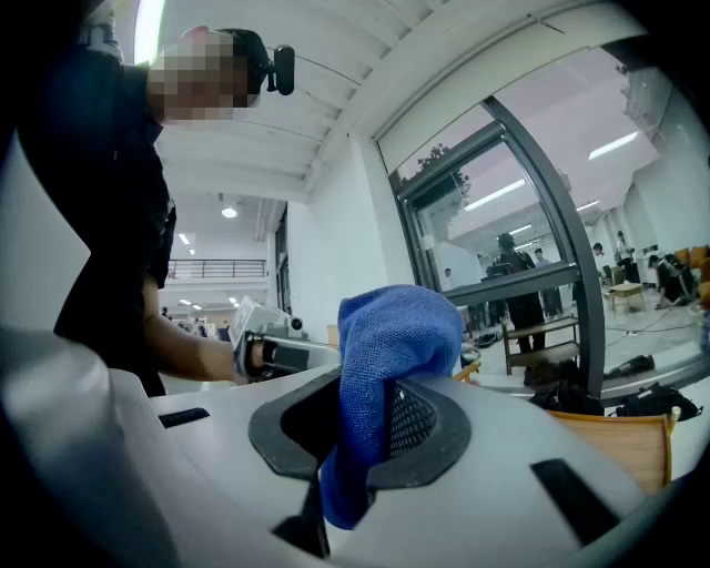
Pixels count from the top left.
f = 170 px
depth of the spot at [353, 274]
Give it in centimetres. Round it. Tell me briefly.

The depth of the spot at [353, 274] is 125 centimetres.

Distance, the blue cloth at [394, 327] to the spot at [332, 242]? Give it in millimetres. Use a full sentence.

A string stretched from the blue cloth at [394, 327] to the spot at [332, 242] would measure 1523 millimetres.

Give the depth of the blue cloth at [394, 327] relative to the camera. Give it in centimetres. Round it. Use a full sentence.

In camera coordinates, the blue cloth at [394, 327] has a depth of 8 centimetres.

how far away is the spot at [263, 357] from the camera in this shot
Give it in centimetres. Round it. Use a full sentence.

From where the picture was taken, the spot at [263, 357] is about 18 centimetres away.

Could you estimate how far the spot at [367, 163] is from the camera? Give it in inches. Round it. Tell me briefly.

The spot at [367, 163] sits 45 inches from the camera.

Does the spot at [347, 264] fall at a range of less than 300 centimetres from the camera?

Yes

